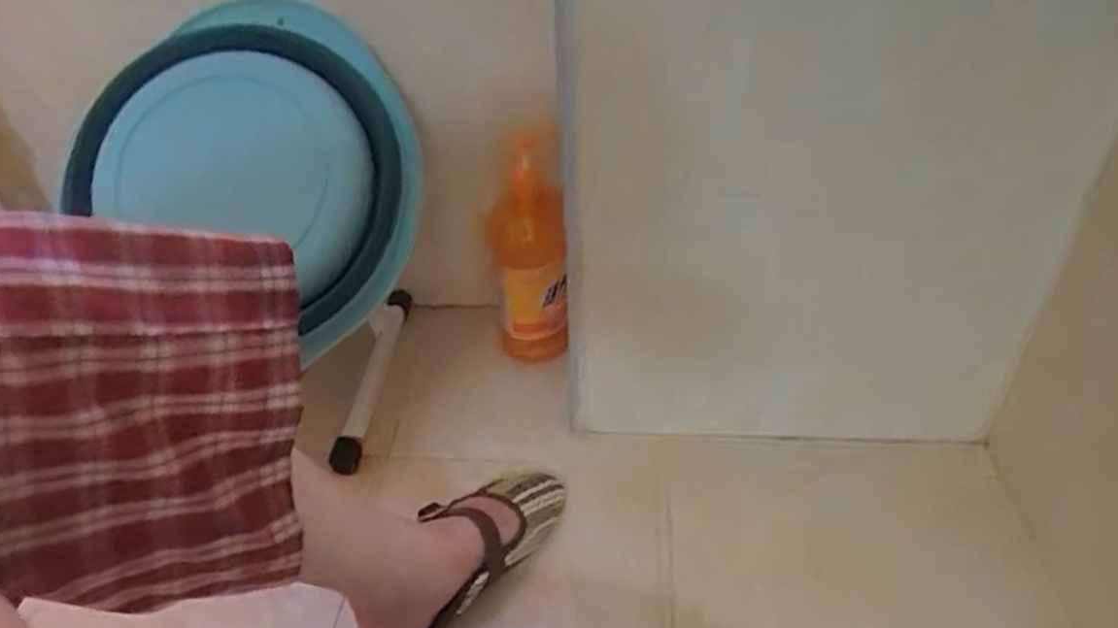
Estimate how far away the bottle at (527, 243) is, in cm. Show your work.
Edges: (518, 130), (538, 363)
Physical size: about 26.6 cm
Size in pixels = sqrt((538 - 518)^2 + (363 - 130)^2) = 234 px
Focal length: about 760 px
Depth = focal length * physical size / size in pixels = 760 * 26.6 / 234 = 86.4 cm
